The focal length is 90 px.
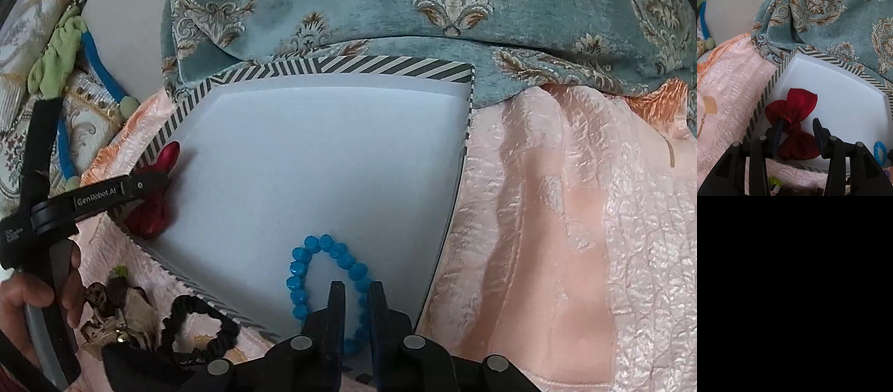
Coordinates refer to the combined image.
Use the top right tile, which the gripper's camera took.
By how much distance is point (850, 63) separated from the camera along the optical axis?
0.221 m

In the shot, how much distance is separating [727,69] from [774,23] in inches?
6.75

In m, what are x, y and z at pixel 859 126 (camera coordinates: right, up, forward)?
(0.132, -0.059, 0.150)

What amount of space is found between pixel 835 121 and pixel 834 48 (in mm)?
209

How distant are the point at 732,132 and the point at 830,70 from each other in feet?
0.778

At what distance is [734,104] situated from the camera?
5.58 inches

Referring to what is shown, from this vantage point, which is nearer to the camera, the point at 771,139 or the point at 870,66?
the point at 771,139

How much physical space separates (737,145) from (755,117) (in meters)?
0.053

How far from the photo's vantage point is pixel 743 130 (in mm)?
117

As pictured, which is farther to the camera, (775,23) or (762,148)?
(775,23)

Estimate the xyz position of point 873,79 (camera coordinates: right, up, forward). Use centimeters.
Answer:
(21.7, 5.1, 18.4)

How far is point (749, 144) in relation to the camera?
0.235ft

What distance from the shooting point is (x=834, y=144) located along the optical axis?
0.066 m

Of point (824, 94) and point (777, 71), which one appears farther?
point (824, 94)

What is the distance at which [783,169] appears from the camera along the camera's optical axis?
106 mm

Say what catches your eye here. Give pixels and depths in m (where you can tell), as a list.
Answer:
- red satin bow (797, 108): 0.129 m
- card (708, 111)

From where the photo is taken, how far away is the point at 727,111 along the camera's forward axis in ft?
0.473

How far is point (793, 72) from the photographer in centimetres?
19.9
